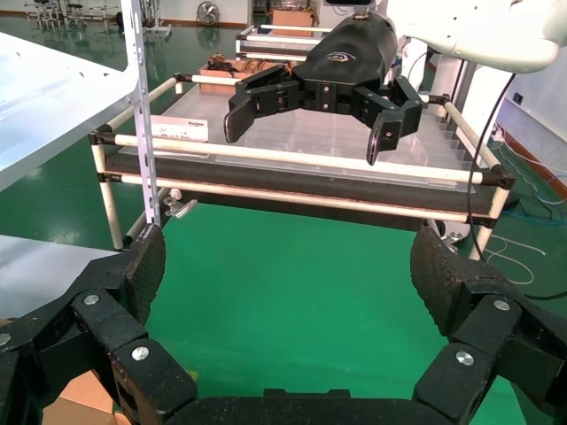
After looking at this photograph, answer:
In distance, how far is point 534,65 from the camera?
534 millimetres

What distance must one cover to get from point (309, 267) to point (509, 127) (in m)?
3.203

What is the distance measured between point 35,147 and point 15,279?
531mm

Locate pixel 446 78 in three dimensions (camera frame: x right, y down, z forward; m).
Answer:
(0.697, -0.574, 1.674)

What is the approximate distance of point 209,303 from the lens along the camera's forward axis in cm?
60.4

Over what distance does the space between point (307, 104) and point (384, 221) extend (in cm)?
74.3

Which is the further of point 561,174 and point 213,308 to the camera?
point 561,174

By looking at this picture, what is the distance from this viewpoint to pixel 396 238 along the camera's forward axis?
78.9cm

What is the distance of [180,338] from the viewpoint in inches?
21.33

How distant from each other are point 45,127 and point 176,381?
467 millimetres

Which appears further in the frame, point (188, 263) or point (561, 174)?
point (561, 174)

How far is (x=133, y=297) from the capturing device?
11.7 cm

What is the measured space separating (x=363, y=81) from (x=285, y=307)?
40.0 centimetres

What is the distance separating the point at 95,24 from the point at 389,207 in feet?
16.038

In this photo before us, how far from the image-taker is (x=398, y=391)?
0.502 metres

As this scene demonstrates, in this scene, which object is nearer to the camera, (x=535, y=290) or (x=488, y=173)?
(x=488, y=173)

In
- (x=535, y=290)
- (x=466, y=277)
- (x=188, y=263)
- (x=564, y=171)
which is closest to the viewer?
(x=466, y=277)

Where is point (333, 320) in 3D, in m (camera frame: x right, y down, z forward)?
(0.077, 0.168, 0.595)

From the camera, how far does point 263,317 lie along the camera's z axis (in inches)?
23.13

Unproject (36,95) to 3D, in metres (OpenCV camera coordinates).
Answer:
(-0.342, -0.163, 0.519)

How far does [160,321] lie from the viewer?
22.24 inches

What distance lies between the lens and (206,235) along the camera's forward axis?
748 millimetres

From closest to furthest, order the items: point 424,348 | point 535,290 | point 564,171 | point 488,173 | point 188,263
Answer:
point 424,348
point 188,263
point 488,173
point 535,290
point 564,171
